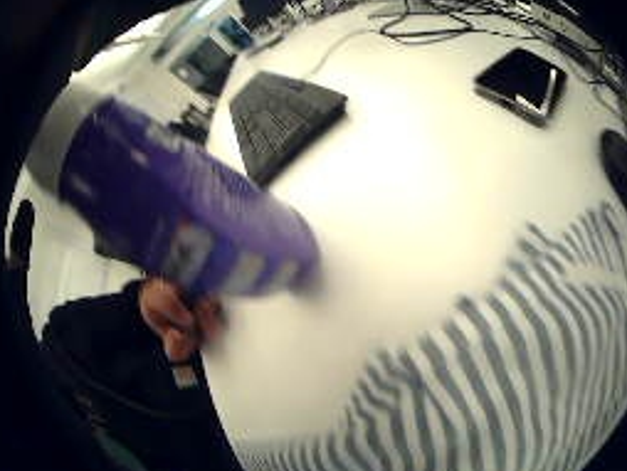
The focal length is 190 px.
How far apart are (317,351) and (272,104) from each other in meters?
0.242

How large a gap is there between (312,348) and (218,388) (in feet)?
0.480

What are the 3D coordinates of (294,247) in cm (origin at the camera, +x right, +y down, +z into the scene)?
(-0.9, 0.6, 9.5)

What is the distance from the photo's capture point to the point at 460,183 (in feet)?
0.268

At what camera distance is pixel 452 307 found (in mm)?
69

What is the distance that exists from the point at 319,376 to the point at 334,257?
0.250 ft

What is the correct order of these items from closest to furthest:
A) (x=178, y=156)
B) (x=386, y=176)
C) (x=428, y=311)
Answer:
1. (x=178, y=156)
2. (x=428, y=311)
3. (x=386, y=176)

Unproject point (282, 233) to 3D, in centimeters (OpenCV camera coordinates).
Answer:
(-1.5, -0.1, 8.8)

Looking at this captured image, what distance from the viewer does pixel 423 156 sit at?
0.098 meters

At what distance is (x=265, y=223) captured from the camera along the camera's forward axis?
80 millimetres

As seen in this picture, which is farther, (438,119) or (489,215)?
(438,119)

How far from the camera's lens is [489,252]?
0.217 feet

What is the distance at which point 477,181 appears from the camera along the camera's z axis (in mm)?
76

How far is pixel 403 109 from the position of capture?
0.376 ft

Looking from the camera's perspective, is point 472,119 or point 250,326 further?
point 250,326

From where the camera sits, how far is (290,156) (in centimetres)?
16.4

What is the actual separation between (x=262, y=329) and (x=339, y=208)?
0.348ft

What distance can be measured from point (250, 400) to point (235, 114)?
0.360 metres

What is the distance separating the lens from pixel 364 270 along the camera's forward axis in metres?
0.101

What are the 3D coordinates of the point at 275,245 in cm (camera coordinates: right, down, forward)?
(-1.7, 0.4, 8.3)

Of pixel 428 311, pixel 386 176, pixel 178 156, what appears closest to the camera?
pixel 178 156

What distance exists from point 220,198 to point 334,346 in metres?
0.097
